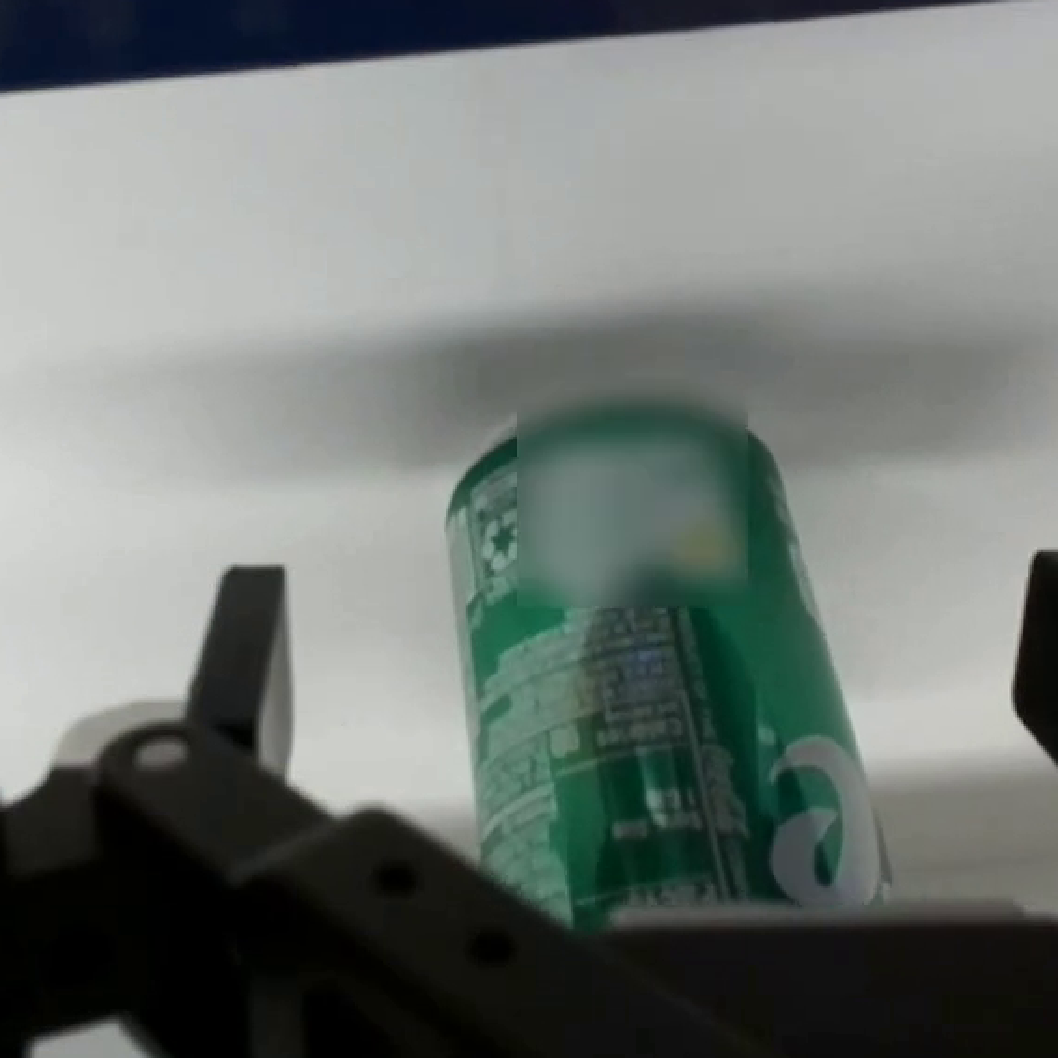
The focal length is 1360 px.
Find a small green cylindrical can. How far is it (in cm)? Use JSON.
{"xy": [663, 749], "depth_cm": 18.4}
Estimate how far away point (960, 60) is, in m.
0.174
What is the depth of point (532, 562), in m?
0.209
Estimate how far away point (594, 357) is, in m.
0.212
